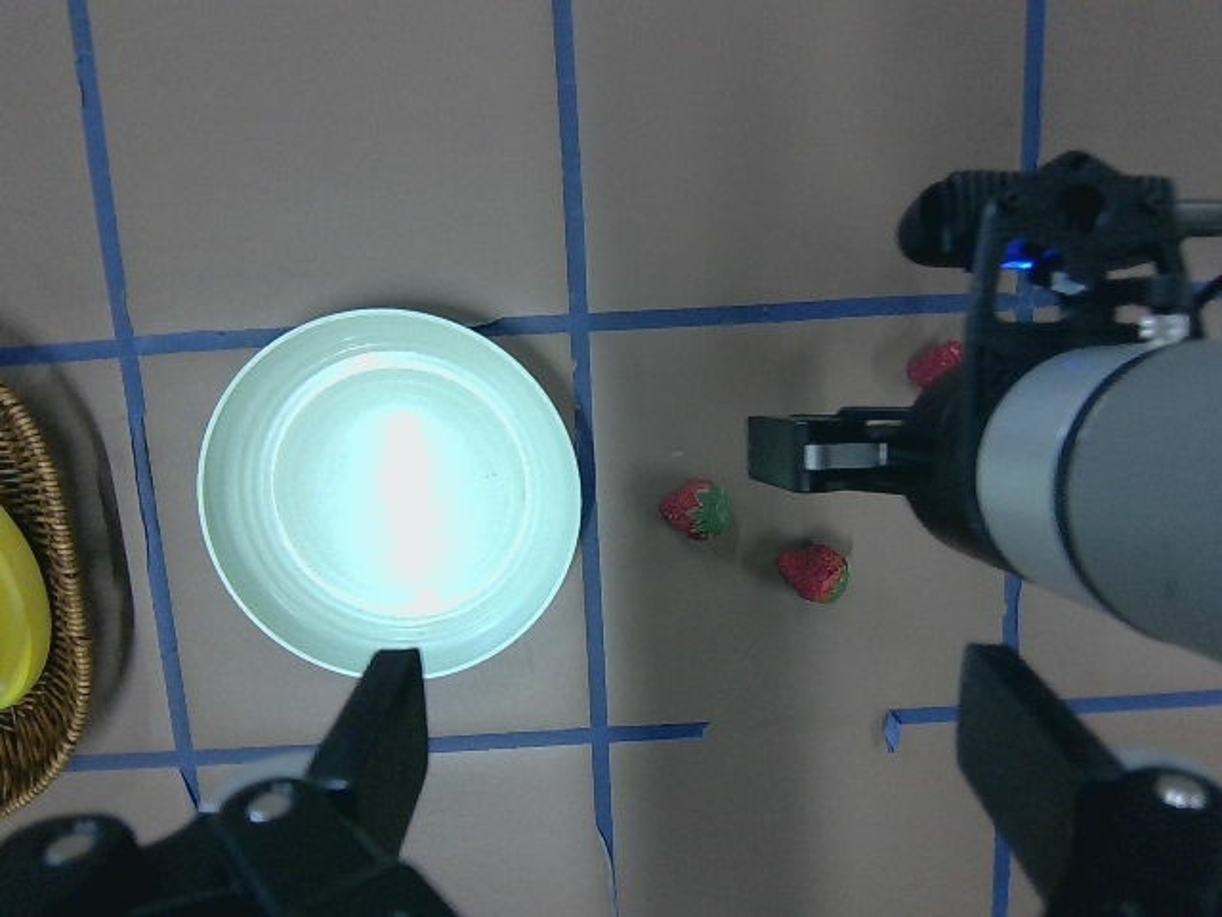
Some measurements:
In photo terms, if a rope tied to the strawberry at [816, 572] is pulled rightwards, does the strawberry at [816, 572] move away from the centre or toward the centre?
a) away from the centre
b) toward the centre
a
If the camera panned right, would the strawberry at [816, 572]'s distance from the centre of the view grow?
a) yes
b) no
b
